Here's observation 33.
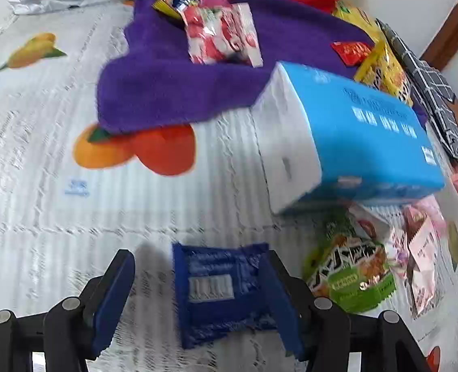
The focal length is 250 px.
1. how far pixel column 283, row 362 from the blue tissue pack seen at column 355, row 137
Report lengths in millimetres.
132
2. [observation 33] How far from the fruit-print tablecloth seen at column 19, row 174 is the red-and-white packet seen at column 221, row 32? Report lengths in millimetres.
192
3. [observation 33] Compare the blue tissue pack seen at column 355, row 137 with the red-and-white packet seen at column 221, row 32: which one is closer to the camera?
blue tissue pack
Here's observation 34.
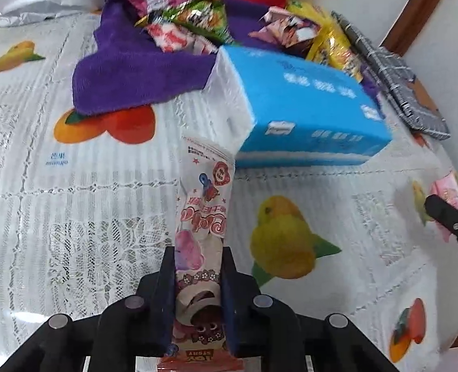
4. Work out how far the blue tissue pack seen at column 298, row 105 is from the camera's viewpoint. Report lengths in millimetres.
157
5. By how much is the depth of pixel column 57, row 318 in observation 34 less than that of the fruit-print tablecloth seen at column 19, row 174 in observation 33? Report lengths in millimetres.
66
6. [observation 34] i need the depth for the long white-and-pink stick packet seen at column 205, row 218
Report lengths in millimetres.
104
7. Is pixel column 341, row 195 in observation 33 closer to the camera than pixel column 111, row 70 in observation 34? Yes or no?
yes
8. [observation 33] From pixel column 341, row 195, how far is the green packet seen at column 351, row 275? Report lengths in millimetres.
46
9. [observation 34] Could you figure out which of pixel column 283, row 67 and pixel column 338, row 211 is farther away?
pixel column 338, row 211
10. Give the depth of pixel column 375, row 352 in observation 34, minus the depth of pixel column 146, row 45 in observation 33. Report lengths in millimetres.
-102
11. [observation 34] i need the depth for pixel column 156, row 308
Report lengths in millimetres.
70
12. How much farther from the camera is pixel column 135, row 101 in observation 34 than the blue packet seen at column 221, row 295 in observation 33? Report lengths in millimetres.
72
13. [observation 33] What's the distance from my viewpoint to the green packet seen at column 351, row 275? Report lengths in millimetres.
109
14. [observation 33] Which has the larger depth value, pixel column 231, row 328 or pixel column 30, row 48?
pixel column 30, row 48
